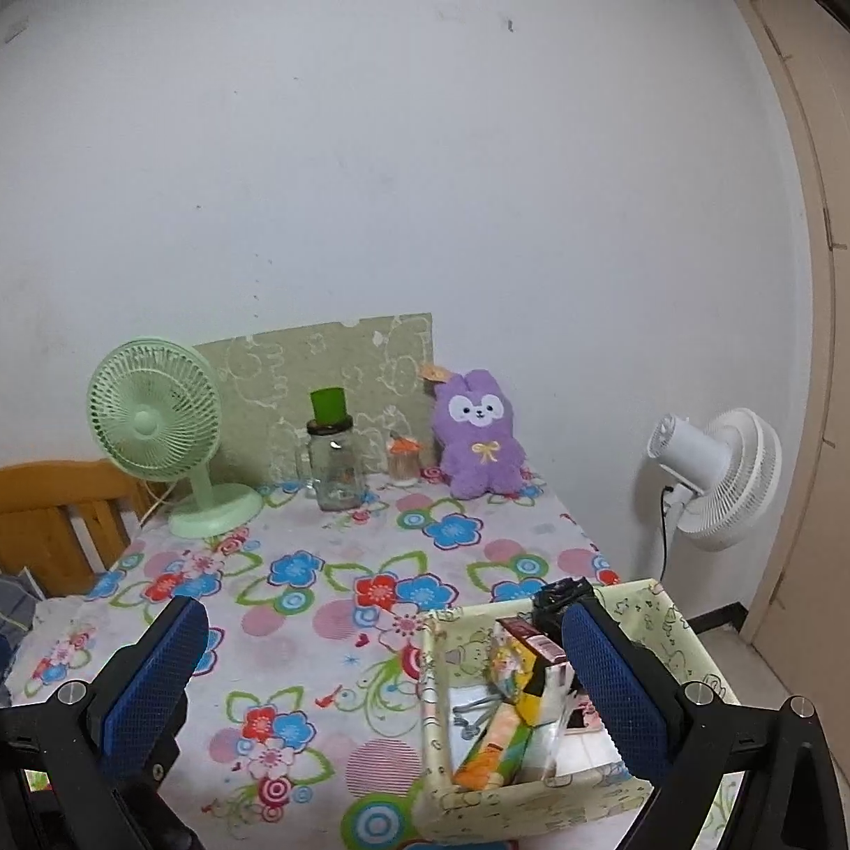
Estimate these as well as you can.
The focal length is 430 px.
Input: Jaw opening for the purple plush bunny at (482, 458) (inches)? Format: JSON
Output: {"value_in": 4.6}
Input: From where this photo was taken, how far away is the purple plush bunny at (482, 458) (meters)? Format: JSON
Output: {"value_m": 0.649}
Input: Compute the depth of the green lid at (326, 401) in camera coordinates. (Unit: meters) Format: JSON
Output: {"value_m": 0.626}
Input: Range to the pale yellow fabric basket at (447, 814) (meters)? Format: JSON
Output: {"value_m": 0.162}
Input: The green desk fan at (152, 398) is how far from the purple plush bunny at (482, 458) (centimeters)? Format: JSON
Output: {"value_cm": 48.7}
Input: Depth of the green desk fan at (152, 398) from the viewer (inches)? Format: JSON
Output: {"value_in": 20.0}
